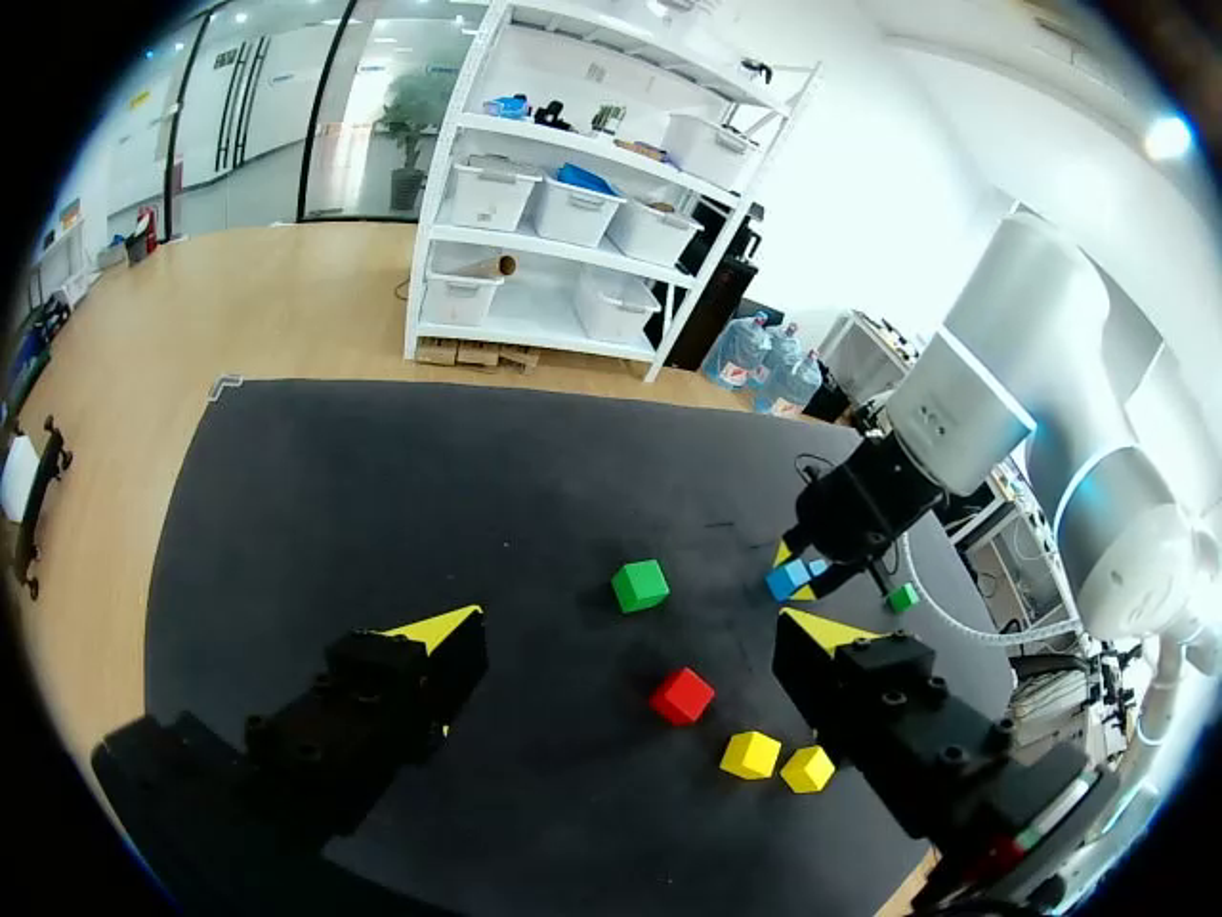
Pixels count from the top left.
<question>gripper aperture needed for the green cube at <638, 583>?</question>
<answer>4.0 centimeters.</answer>
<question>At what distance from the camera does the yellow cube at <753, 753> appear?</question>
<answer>22.6 centimeters.</answer>
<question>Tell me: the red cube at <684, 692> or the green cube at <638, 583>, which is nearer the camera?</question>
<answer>The red cube.</answer>
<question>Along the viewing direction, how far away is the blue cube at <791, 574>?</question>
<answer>36.3 centimeters.</answer>
